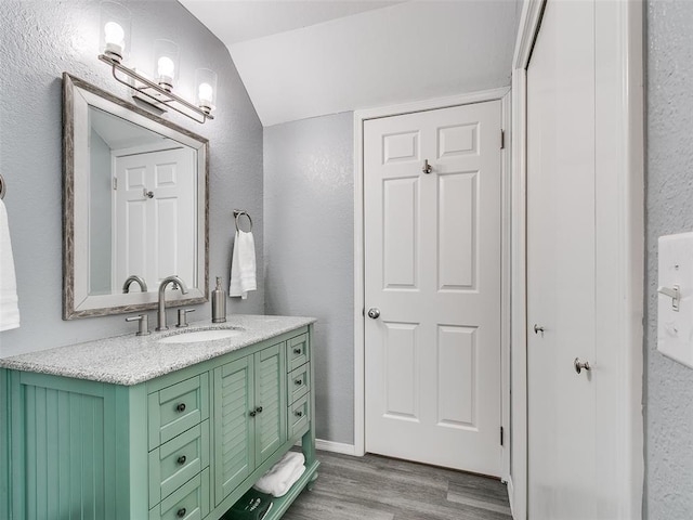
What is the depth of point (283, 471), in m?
1.68
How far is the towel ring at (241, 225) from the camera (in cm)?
216.3
